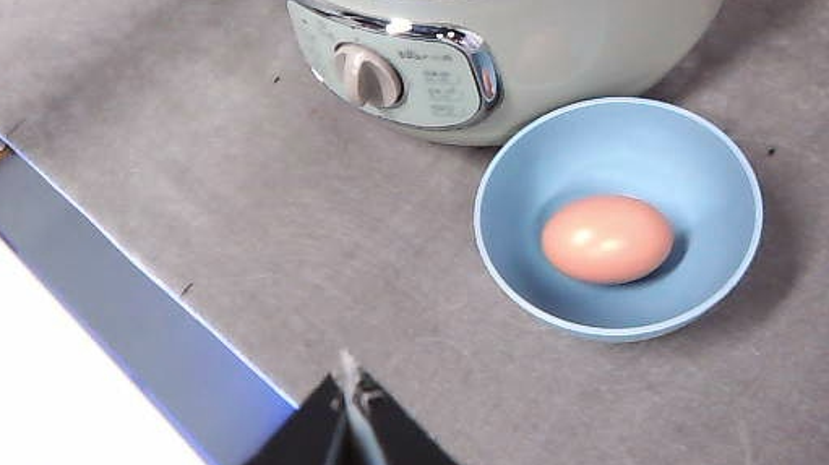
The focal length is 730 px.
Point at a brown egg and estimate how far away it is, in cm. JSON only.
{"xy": [609, 240], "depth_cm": 34.1}
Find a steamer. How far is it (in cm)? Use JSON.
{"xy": [500, 33], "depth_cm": 32.2}
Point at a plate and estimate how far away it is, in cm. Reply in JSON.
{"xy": [532, 179], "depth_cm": 37.5}
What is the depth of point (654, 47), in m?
0.357
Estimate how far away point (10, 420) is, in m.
0.444
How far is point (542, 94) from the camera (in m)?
0.358
